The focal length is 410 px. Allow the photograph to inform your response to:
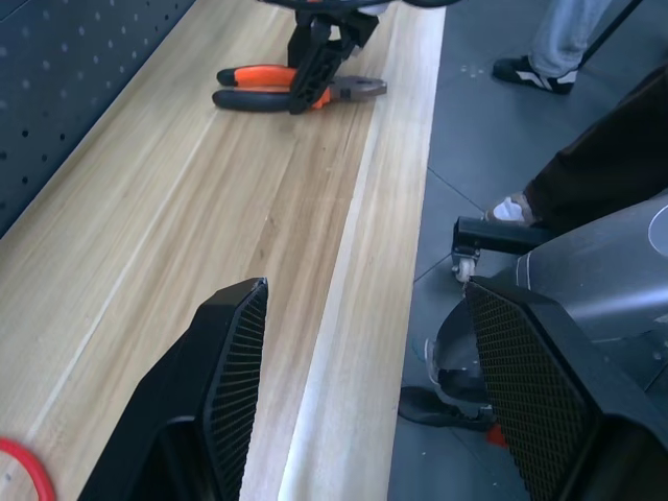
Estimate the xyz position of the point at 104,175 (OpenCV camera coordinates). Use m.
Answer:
(-0.181, -0.061, 0.323)

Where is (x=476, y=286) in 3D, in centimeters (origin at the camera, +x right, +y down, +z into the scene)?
(3.6, 0.9, 10.5)

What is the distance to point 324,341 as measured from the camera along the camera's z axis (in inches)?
9.66

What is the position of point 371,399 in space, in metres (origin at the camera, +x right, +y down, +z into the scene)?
(0.021, 0.081, 0.227)

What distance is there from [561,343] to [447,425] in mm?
858

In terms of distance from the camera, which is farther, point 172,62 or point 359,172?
point 172,62

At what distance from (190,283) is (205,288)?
1.1cm

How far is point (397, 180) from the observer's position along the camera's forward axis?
31.7 centimetres

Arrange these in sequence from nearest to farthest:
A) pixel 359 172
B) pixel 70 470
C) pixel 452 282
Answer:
pixel 70 470
pixel 359 172
pixel 452 282

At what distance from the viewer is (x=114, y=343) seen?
246 mm

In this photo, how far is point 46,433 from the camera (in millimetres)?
219

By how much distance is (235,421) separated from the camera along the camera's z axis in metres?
0.072

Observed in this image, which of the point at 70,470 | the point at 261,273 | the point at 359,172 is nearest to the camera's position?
the point at 70,470

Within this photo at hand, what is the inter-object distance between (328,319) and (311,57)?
200 mm

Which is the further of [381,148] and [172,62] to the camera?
[172,62]

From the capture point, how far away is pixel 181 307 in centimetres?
25.9

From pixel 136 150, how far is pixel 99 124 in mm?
55

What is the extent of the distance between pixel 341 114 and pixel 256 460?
0.277m

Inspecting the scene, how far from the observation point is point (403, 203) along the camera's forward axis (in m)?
0.305

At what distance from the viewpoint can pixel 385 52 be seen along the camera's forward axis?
16.29 inches

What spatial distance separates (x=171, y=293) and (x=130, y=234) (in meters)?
0.062

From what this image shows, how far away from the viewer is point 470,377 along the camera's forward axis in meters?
0.488
